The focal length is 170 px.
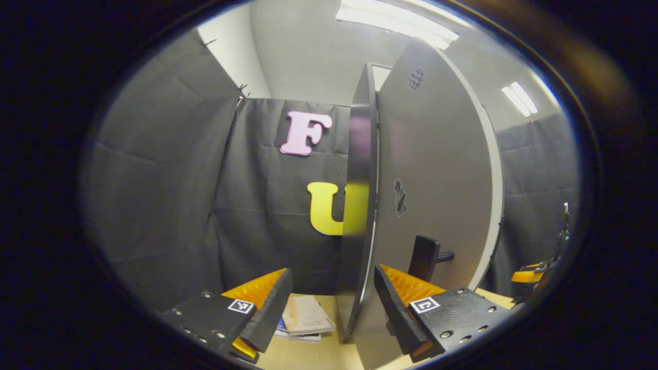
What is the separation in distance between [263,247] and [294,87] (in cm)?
281.4

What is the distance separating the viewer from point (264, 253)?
77.9cm

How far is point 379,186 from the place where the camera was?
1.339ft

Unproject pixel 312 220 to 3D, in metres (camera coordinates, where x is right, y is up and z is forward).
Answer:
(-0.099, -0.219, 0.896)

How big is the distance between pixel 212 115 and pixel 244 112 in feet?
0.971

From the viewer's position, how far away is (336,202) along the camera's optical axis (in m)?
0.960

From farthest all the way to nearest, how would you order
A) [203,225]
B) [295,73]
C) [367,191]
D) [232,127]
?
[295,73] > [232,127] > [203,225] > [367,191]

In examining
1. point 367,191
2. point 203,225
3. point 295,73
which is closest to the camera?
point 367,191

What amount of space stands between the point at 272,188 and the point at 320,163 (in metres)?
0.336

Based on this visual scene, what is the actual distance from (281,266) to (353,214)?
0.601 m

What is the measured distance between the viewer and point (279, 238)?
2.715ft

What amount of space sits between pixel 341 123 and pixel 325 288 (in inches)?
49.18

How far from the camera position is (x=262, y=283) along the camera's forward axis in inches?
3.92

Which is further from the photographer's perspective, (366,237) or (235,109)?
(235,109)

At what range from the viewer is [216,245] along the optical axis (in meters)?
0.654

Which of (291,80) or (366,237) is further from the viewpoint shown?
(291,80)

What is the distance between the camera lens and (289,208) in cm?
88.0

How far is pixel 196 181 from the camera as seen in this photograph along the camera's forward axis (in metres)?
0.577

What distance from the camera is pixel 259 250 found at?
0.773 metres

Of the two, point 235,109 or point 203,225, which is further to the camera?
point 235,109

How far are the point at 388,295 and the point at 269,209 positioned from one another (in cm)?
84.8

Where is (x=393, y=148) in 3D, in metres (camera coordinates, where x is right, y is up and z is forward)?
(0.144, 0.097, 0.347)

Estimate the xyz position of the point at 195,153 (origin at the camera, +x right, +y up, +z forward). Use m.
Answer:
(-0.626, 0.171, 0.557)
